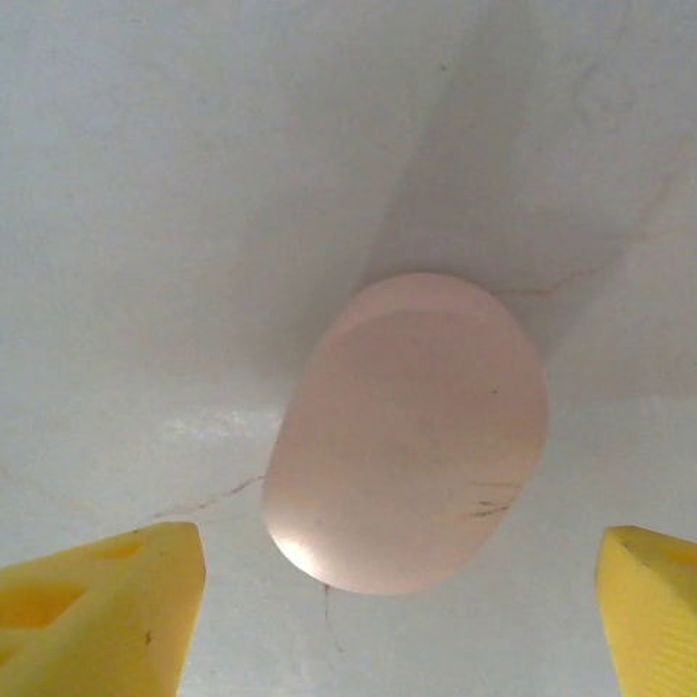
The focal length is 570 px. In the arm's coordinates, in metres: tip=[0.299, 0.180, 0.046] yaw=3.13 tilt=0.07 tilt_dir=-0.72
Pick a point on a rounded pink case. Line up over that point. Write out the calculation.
Rounded pink case: at (407, 434)
Spot straight below the gripper: (401, 529)
Gap right in the picture ≈ 0.001 m
Gap up in the picture ≈ 0.019 m
Picture right, in the arm's axes = (cos(yaw), sin(yaw)) = (cos(3.13), sin(3.13)) = (-1.000, 0.012)
Picture up, in the arm's axes = (-sin(yaw), cos(yaw)) = (-0.012, -1.000)
Move = gap right * picture right + gap up * picture up = 0.001 * (-1.000, 0.012) + 0.019 * (-0.012, -1.000) = (-0.001, -0.019) m
Target = tip + move = (0.299, 0.180) + (-0.001, -0.019) = (0.298, 0.161) m
Length of the move = sqrt((-0.001)^2 + (-0.019)^2) = 0.019 m
Already lined up (within 0.02 m)? 0.019 < 0.02, so yes
